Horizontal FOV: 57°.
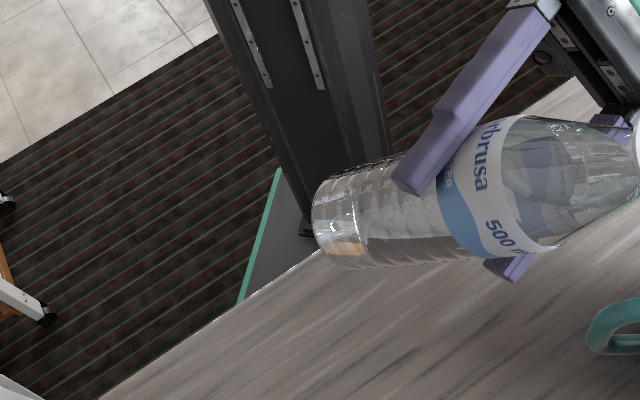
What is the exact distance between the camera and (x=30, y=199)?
69.11 inches

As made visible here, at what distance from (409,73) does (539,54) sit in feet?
4.655

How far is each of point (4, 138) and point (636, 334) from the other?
2.022m

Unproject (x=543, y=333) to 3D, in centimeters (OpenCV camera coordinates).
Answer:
(13.5, 8.1, 35.9)

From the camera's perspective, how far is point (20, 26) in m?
2.239

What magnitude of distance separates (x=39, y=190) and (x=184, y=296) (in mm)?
638

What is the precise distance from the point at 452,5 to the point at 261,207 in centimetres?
86.5

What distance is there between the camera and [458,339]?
36.8 cm

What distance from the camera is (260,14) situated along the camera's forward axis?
715 mm

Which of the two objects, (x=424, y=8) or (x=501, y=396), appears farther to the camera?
(x=424, y=8)

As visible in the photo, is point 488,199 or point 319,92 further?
point 319,92

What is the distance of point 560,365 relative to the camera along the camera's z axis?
348mm

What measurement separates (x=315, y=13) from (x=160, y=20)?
1.547m

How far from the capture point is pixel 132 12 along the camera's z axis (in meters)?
2.138

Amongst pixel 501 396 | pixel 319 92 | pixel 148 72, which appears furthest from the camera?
pixel 148 72

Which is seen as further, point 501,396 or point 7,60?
point 7,60

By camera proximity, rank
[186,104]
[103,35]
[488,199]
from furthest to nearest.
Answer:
[103,35]
[186,104]
[488,199]

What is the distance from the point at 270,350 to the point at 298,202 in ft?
2.459

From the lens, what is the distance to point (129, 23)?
210.7 centimetres

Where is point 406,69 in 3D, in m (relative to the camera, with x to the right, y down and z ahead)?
(0.250, -0.377, 1.712)

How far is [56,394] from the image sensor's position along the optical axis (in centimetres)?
140.8

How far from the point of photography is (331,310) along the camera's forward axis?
0.396 metres

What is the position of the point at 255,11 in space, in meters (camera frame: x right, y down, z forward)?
(-0.078, -0.227, 0.712)
